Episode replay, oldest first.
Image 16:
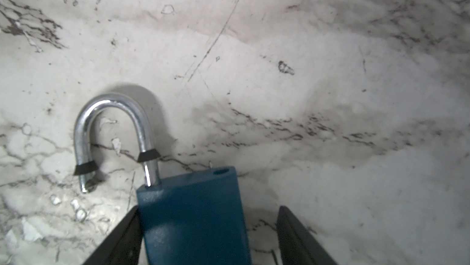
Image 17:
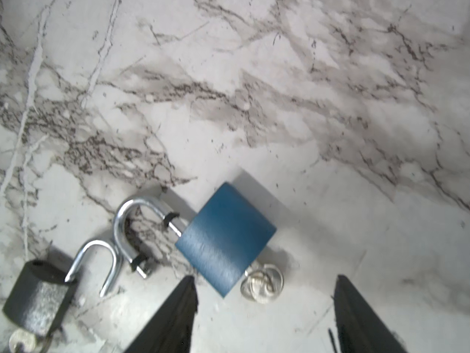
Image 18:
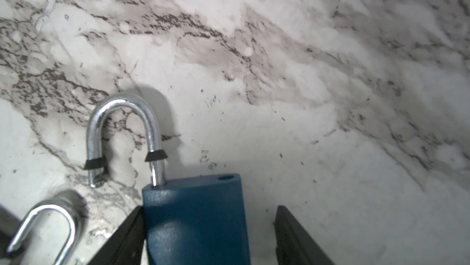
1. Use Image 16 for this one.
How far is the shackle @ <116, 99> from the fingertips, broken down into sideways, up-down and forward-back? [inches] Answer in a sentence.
The TCP reaches the shackle @ <116, 99> after a tool-frame translation of 1.8 inches left, 1.8 inches up and 1.0 inches forward.
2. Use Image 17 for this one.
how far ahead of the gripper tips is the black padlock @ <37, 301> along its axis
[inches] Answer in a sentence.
Projected onto the approach axis, the distance from the fingertips to the black padlock @ <37, 301> comes to 1.2 inches.
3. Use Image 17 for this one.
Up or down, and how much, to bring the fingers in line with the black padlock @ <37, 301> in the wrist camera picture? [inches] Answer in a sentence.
The up/down offset of the black padlock @ <37, 301> from the tool axis, in the end effector's frame, is 2.0 inches down.
